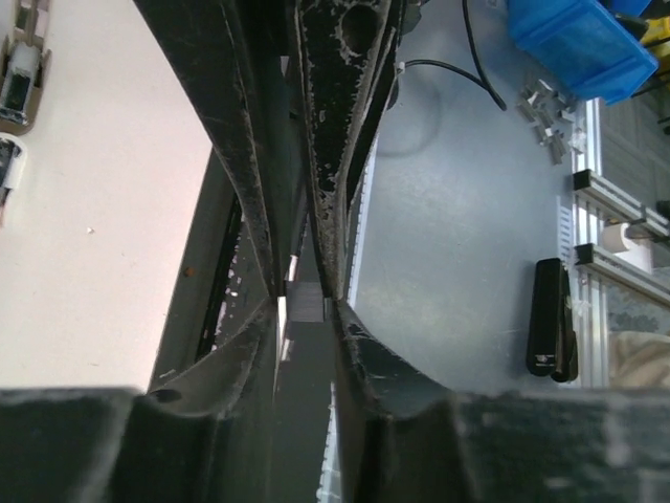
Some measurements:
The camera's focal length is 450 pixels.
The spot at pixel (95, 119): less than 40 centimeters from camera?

Yep.

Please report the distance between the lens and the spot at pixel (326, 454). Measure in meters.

The camera is separated from the spot at pixel (326, 454) by 0.386 meters.

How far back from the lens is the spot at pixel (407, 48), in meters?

Along the camera's viewing axis, the spot at pixel (407, 48) is 0.558 meters out.

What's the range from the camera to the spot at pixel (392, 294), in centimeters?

From the lens, the spot at pixel (392, 294) is about 46.7 centimeters away.

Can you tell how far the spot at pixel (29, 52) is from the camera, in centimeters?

The spot at pixel (29, 52) is at a depth of 29.9 centimeters.

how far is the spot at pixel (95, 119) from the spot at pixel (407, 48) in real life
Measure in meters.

The real-world distance between the spot at pixel (407, 48) and the spot at pixel (95, 119) is approximately 0.381 meters.

